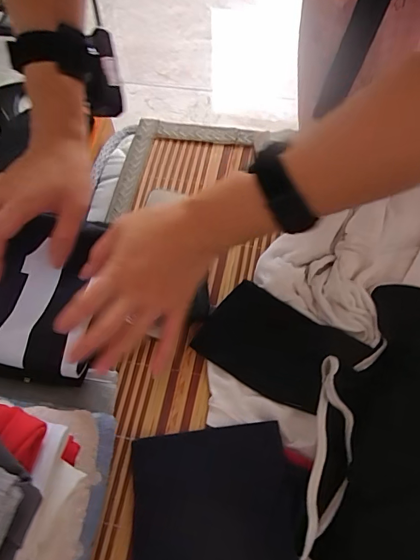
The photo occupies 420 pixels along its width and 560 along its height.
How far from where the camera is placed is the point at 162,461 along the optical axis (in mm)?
371

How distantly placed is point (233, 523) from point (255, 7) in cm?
154.2

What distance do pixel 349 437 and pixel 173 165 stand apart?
14.16 inches

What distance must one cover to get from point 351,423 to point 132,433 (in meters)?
0.205

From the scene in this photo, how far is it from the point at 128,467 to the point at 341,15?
0.513 m

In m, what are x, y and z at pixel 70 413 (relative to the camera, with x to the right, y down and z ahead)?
(-0.107, 0.103, 0.299)

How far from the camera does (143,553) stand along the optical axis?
1.103 feet

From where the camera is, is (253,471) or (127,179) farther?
(127,179)

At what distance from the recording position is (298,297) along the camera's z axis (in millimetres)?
427

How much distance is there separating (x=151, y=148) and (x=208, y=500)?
40.3cm

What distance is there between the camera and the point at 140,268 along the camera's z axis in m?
0.311

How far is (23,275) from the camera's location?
38.9 centimetres

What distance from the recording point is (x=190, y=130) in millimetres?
528

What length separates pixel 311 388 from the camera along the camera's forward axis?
1.828ft

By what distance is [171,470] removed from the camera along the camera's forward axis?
14.50 inches

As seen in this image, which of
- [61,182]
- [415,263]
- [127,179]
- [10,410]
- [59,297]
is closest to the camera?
[10,410]

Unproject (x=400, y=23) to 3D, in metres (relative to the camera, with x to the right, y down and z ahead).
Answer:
(0.194, -0.261, 0.450)

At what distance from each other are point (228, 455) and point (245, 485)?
0.030 metres

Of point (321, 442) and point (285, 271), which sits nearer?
point (321, 442)

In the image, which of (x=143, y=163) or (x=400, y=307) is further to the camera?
(x=143, y=163)

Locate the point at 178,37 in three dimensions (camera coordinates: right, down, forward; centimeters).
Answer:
(-10.2, -74.9, 133.4)

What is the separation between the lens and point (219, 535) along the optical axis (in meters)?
0.344

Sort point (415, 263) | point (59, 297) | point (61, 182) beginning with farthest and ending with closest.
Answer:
point (415, 263) → point (59, 297) → point (61, 182)
